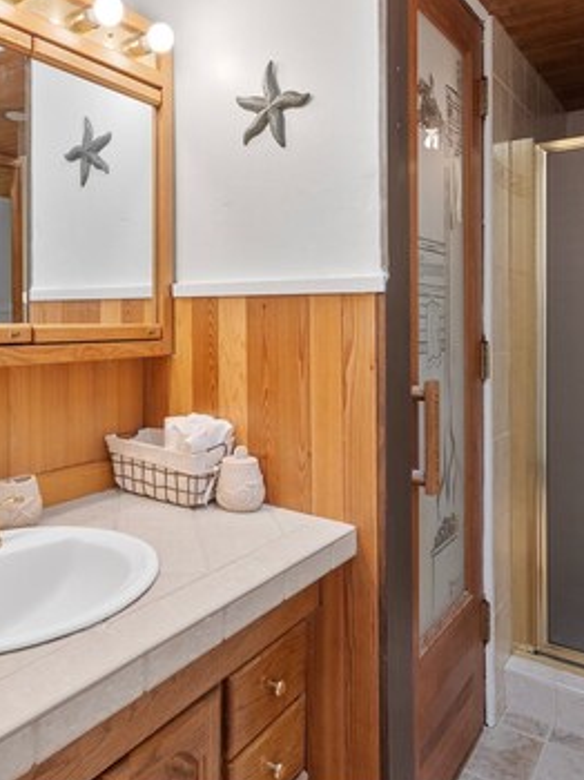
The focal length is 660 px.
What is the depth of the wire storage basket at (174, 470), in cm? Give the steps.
Edges: (104, 442), (219, 471)
Actual size: about 26.9 cm
Apparent size = sqrt((219 - 104)^2 + (471 - 442)^2) = 119 px
Distance from the camera = focal length * actual size / apparent size = 660 * 26.9 / 119 = 149.2 cm
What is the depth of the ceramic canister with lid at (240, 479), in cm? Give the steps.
Edges: (240, 445), (240, 513)
Actual size: about 14.6 cm
Apparent size = 513 - 445 = 68 px
Distance from the camera = focal length * actual size / apparent size = 660 * 14.6 / 68 = 141.7 cm
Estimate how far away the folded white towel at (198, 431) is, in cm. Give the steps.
Edges: (164, 437), (234, 428)
Actual size: about 16.1 cm
Apparent size = sqrt((234 - 164)^2 + (437 - 428)^2) = 71 px
Distance from the camera = focal length * actual size / apparent size = 660 * 16.1 / 71 = 149.7 cm
